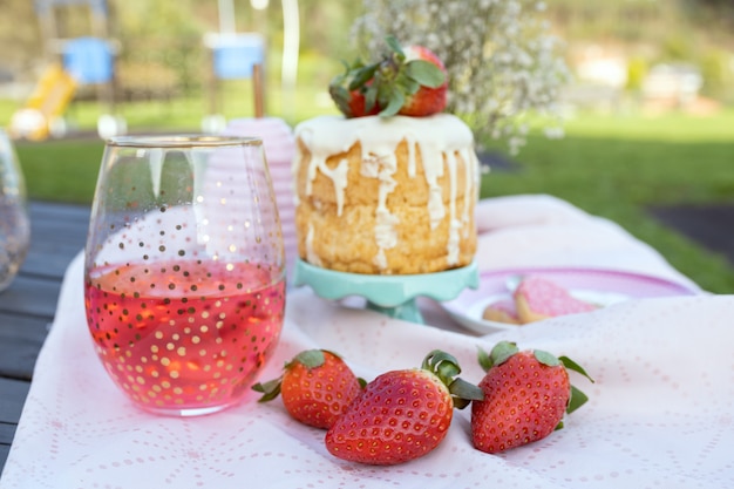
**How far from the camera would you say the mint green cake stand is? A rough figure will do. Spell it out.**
sixty-two centimetres

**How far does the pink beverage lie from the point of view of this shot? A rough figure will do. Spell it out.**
fifty-two centimetres

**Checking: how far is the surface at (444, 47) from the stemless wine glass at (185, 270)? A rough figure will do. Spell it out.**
thirty centimetres

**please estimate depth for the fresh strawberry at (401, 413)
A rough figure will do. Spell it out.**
forty-nine centimetres

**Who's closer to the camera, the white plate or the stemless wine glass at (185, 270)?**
the stemless wine glass

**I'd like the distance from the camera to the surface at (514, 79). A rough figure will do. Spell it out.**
seventy-eight centimetres

